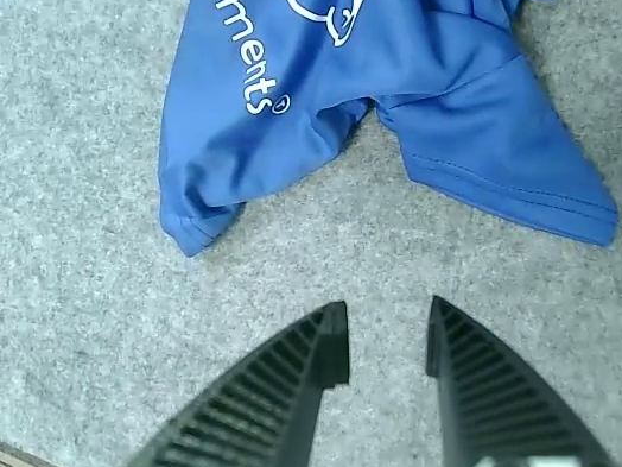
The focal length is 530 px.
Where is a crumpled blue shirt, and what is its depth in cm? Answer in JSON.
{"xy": [392, 56], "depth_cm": 23.4}
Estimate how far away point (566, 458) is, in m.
0.082
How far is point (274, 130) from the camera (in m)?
0.300
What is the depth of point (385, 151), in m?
0.293
